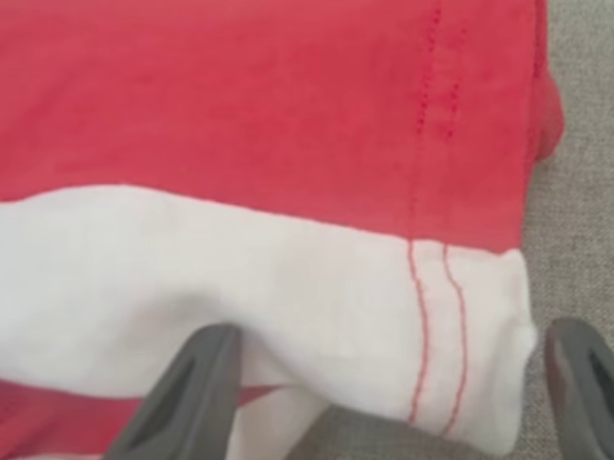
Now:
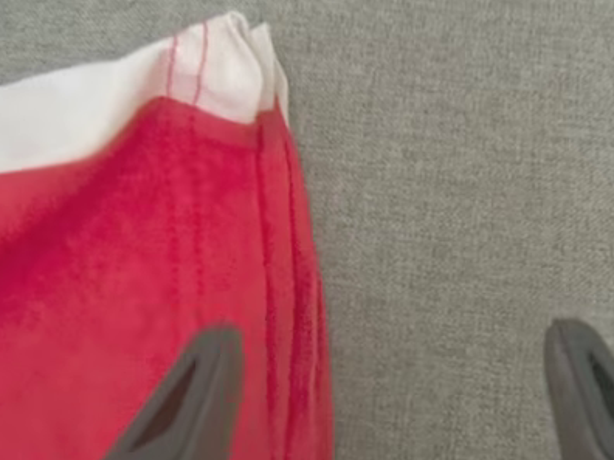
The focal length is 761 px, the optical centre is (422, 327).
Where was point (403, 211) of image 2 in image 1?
out of view
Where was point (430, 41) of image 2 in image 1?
out of view
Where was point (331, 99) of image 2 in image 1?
out of view
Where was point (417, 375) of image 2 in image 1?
out of view
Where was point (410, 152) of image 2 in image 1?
out of view
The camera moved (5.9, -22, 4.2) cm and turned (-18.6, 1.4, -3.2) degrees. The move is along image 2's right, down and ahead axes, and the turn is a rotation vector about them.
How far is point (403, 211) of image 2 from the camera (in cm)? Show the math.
In image 1: out of view, so can't triangulate
Estimated depth ≈ 17.2 cm
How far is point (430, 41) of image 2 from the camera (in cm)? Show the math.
In image 1: out of view, so can't triangulate
Estimated depth ≈ 19.0 cm
